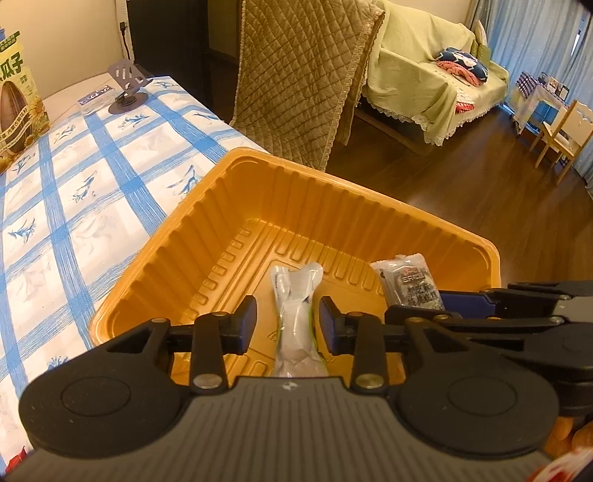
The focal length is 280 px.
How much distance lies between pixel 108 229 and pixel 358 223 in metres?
0.263

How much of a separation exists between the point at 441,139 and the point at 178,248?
1.660 metres

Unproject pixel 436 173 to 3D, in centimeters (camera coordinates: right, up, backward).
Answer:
(94.2, 38.7, -155.6)

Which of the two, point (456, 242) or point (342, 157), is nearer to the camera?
point (456, 242)

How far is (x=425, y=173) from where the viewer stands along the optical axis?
1539 millimetres

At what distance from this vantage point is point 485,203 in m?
1.461

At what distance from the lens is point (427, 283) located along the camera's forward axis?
0.551 ft

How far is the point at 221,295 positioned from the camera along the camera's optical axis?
0.758ft

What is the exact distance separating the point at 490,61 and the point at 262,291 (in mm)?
4183

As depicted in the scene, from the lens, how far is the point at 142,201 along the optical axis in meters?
0.288

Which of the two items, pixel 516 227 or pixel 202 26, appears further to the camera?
pixel 516 227

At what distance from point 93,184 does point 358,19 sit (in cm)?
62.3

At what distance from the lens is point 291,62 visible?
26.02 inches

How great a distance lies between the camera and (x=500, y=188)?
5.184 ft

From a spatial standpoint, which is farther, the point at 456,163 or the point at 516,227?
the point at 456,163

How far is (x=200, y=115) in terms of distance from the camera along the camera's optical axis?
398 millimetres

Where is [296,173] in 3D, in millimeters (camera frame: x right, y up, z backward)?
(6, 53, -238)

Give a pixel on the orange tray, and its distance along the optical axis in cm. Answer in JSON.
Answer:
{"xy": [207, 237], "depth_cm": 22.9}
